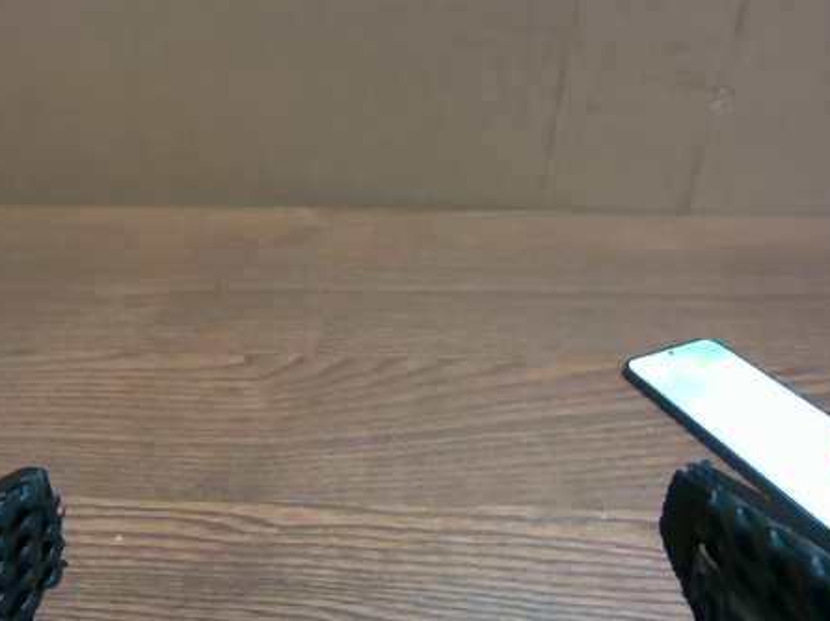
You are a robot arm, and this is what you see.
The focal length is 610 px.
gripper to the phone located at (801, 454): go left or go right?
Right
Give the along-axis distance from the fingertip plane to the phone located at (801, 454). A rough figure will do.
17 cm
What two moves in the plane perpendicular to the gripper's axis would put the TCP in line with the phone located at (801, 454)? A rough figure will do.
24 cm to the right; 14 cm down
